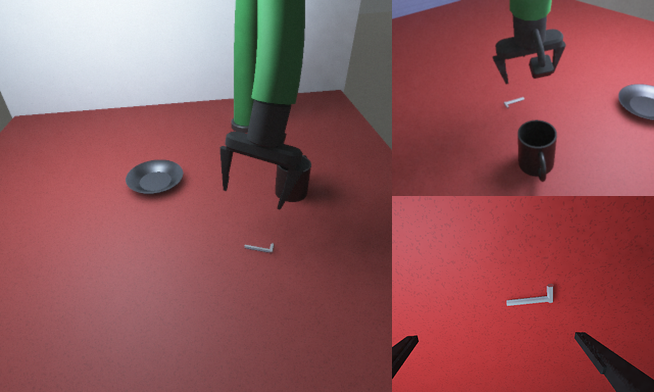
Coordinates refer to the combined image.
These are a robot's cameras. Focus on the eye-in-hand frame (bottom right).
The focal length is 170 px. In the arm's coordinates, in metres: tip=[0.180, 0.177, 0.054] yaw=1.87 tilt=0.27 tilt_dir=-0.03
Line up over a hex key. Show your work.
Hex key: pixel (535, 299)
Going straight down, the gripper lands at: (503, 272)
Offset right in the image ≈ 0.037 m
Offset up in the image ≈ -0.031 m
Image right, in the arm's axes = (cos(yaw), sin(yaw)) = (cos(1.87), sin(1.87)) = (-0.295, 0.956)
Image up, in the arm's axes = (-sin(yaw), cos(yaw)) = (-0.956, -0.295)
Move = offset right × image right + offset up × image up = 0.037 × (-0.295, 0.956) + (-0.031) × (-0.956, -0.295) = (0.019, 0.045) m
New position = tip + move = (0.180, 0.177) + (0.019, 0.045) = (0.199, 0.222) m
Length of the move = √(0.019² + 0.045²) = 0.049 m
Lined up before the move (within 0.02 m)? 0.049 ≥ 0.02, so no
